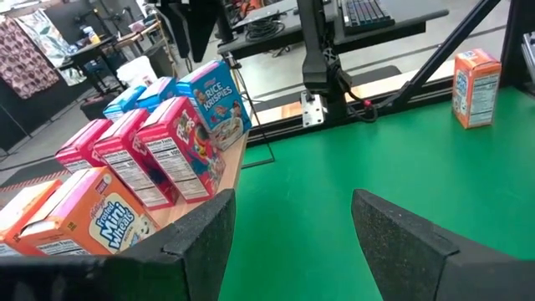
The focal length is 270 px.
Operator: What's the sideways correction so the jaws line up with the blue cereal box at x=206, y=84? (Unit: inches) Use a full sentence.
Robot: The left/right displacement of the blue cereal box at x=206, y=84 relative to the tool tip is 4.1 in left.
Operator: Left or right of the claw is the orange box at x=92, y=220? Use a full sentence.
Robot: To center on the orange box at x=92, y=220, the arm must translate left.
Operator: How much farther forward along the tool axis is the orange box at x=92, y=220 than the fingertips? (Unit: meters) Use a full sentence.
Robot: Only counting the approach direction, the orange box at x=92, y=220 is forward of the fingertip plane by 0.104 m.
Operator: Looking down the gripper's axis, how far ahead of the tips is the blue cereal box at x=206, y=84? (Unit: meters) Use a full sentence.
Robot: The blue cereal box at x=206, y=84 lies ahead of the gripper tips, along the gripper axis, by 0.312 m.
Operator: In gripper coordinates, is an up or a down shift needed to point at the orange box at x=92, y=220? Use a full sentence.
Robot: For pointing at the orange box at x=92, y=220, the required vertical shift in the gripper's own frame is down.
